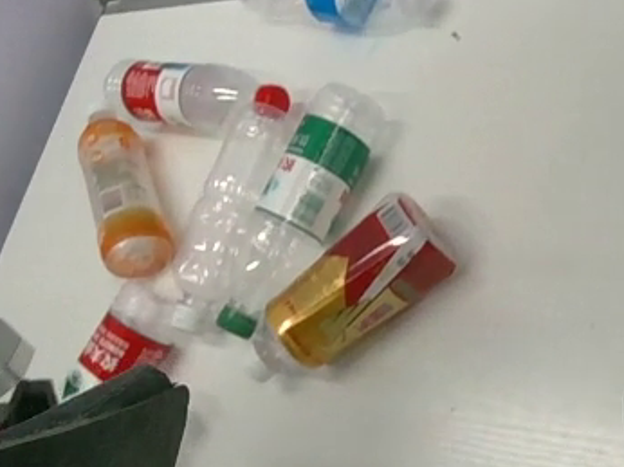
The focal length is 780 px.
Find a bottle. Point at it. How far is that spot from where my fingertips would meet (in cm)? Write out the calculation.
Where the fingertips would meet: pixel (403, 371), depth ≈ 14.9 cm
Bottle: pixel (110, 148), depth ≈ 77.3 cm
Ahead = object depth - fingertip depth = 77.3 - 14.9 = 62.4 cm
Right of the fingertips ≈ -30.1 cm
Down from the fingertips ≈ -14.5 cm
Distance = √(ahead² + right² + down²) = √(62.4² + (-30.1)² + (-14.5)²) = 70.8 cm
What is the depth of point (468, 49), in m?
0.68
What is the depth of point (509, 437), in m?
0.54
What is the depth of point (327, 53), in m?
0.76
